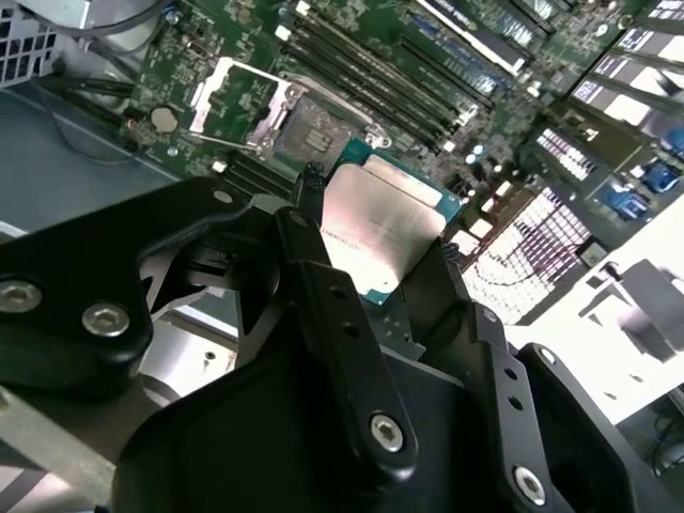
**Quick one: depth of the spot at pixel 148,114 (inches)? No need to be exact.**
13

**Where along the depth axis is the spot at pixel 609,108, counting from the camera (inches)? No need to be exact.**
13

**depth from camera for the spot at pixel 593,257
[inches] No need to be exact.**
9

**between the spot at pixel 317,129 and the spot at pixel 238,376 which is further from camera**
spot at pixel 317,129

